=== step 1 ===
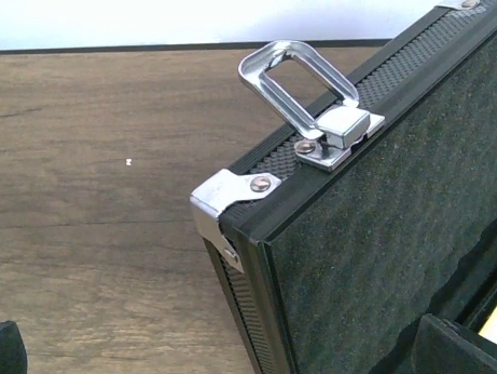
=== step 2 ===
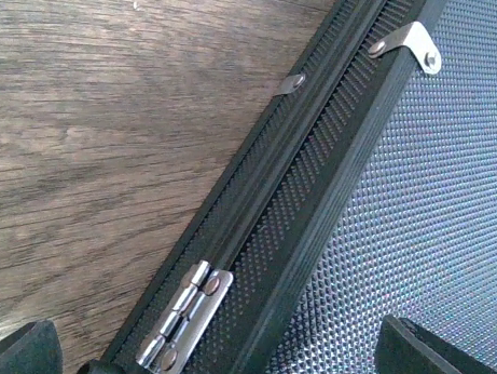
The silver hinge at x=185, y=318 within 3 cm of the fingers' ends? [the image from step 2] yep
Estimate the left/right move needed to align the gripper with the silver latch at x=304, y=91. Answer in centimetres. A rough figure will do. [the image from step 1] My estimate is 9 cm right.
